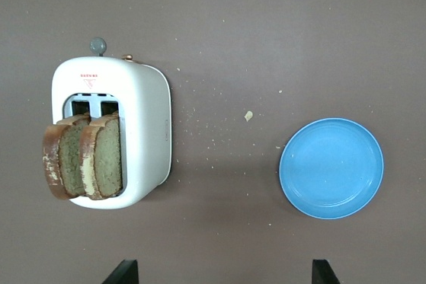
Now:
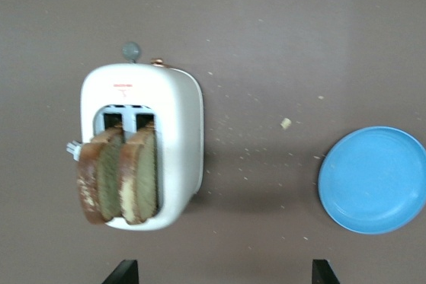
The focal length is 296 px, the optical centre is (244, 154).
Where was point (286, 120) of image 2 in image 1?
[249, 113]
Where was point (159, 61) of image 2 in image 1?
[129, 57]
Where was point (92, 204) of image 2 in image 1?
[56, 178]
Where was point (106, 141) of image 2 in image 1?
[71, 124]
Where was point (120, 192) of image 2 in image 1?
[81, 167]
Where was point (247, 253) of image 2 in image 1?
[215, 238]
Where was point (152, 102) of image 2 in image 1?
[115, 91]
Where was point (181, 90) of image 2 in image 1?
[144, 81]
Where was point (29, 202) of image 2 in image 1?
[9, 190]
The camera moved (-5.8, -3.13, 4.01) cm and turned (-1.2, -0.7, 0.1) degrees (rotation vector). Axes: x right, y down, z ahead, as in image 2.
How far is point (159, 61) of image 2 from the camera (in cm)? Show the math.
Same point in image 1: (129, 57)
Lens distortion: small
With the camera's turn undone = (129, 57) rotated by (1.2, 0.7, -0.1) degrees = (132, 51)
Disparity in x = 132 - 159 = -27 px
Pixels from centre = 132 - 244 = -112 px
Depth = (focal length × move right - pixels from centre × move ahead) / disparity = (296 × (-5.8) - (-112) × 4.01) / (-27) = (-1716.8 - (-449.12)) / (-27) = -1267.68 / (-27) = 47.0 cm
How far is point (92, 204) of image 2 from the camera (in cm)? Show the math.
Same point in image 1: (56, 178)
Lens distortion: small
With the camera's turn undone = (56, 178) rotated by (1.2, 0.7, -0.1) degrees = (61, 172)
Disparity in y = 172 - 204 = -32 px
Pixels from centre = 172 - 154 = 18 px
Depth = (focal length × move down - pixels from centre × move ahead) / disparity = (296 × (-3.13) - 18 × 4.01) / (-32) = (-926.48 - 72.18) / (-32) = -998.66 / (-32) = 31.2 cm
